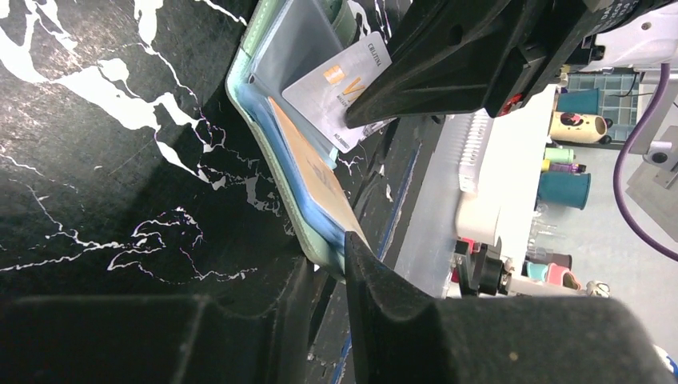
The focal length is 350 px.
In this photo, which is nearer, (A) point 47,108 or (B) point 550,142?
(A) point 47,108

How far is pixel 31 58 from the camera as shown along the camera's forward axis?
89mm

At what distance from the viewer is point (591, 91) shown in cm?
268.1

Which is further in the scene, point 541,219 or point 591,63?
point 541,219

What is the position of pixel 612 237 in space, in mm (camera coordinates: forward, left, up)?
(2201, -1807, -269)

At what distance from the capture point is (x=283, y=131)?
0.450 feet

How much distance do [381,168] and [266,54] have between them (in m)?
0.185

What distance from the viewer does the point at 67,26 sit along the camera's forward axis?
9.5 centimetres

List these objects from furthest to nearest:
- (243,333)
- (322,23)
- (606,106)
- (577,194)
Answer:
(606,106) → (577,194) → (322,23) → (243,333)

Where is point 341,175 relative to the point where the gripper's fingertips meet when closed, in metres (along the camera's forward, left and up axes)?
(0.101, -0.009, 0.032)

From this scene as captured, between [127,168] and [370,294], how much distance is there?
0.303ft

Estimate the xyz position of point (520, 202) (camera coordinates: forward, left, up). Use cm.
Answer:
(229.3, -125.6, -4.4)

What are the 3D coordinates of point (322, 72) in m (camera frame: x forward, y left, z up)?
(0.166, 0.005, 0.059)

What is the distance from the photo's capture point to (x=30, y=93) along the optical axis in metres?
0.090

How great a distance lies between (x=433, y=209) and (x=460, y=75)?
355 millimetres

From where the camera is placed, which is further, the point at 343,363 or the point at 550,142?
the point at 550,142

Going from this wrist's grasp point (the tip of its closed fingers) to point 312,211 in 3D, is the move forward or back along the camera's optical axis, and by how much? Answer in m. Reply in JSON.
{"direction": "back", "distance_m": 0.026}

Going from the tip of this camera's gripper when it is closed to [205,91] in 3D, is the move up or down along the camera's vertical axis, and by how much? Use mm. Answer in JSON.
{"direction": "up", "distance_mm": 59}

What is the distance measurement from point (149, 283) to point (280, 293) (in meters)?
0.079

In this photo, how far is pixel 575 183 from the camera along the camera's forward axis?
231.8 centimetres

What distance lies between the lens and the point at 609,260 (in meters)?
2.138

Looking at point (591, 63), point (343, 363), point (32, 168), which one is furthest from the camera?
point (591, 63)

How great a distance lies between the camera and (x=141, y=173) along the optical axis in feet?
0.396

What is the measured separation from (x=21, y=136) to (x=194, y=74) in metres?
0.059

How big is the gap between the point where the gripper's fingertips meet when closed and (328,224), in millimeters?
21

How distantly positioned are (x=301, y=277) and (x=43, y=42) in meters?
0.093

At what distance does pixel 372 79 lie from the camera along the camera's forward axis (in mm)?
185
